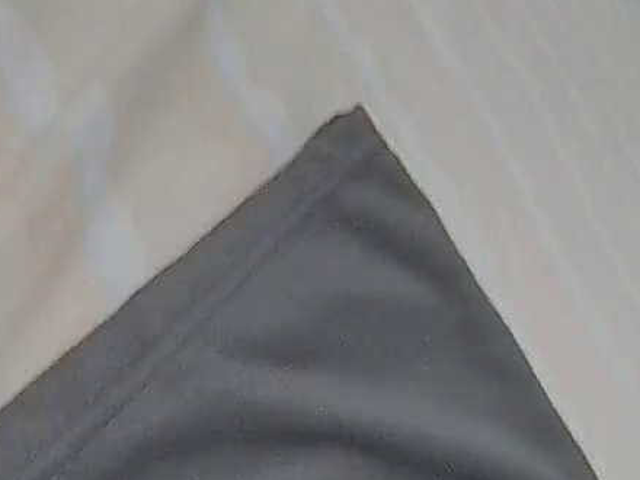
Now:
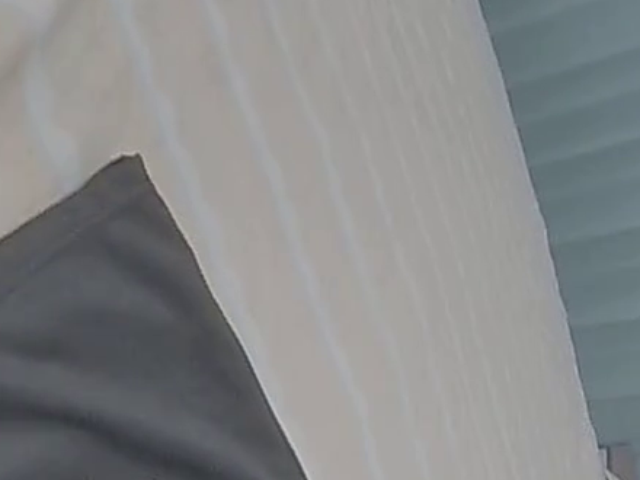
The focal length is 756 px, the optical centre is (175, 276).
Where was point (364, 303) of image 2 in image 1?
[607, 264]
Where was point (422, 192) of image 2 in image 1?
[631, 138]
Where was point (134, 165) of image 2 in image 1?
[357, 118]
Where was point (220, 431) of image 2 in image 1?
[503, 431]
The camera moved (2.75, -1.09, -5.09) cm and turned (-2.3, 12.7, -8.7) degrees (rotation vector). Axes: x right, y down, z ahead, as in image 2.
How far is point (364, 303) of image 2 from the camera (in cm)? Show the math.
Same point in image 1: (607, 264)
Lens distortion: too large to triangulate
Estimated depth ≈ 48.3 cm
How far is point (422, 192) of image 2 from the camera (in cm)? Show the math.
Same point in image 1: (631, 138)
Lens distortion: too large to triangulate
Estimated depth ≈ 64.7 cm
